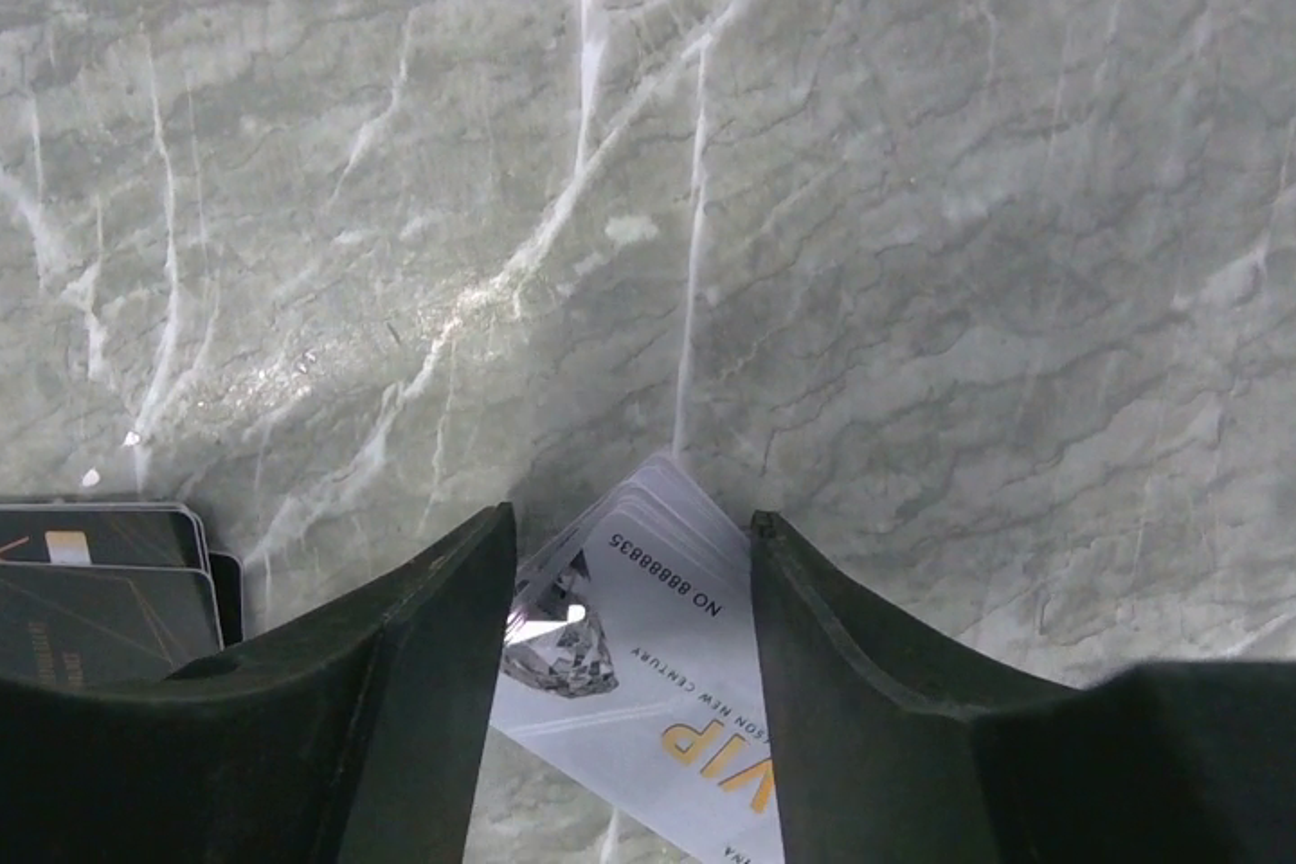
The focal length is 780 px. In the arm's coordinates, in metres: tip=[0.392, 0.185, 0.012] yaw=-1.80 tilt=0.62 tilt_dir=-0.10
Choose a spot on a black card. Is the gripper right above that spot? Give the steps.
Black card: pixel (58, 625)
Where the gripper would land: (628, 525)
Error right in the image: about -0.119 m
Error up in the image: about -0.025 m
Image right, in the arm's axes = (cos(yaw), sin(yaw)) = (cos(-1.80), sin(-1.80)) = (-0.227, -0.974)
Image up, in the arm's axes = (-sin(yaw), cos(yaw)) = (0.974, -0.227)
Move = error right * image right + error up * image up = -0.119 * (-0.227, -0.974) + (-0.025) * (0.974, -0.227) = (0.003, 0.122) m
Target = tip + move = (0.392, 0.185) + (0.003, 0.122) = (0.395, 0.307) m
Length of the move = sqrt(0.003^2 + 0.122^2) = 0.122 m
Lined up (within 0.02 m)? 0.122 >= 0.02, so no
